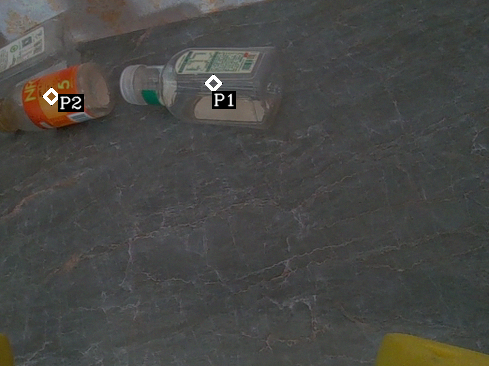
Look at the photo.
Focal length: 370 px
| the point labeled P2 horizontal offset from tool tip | 6 inches left |
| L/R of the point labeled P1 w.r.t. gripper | right |
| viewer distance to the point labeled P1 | 12 inches |
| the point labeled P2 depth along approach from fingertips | 13 inches |
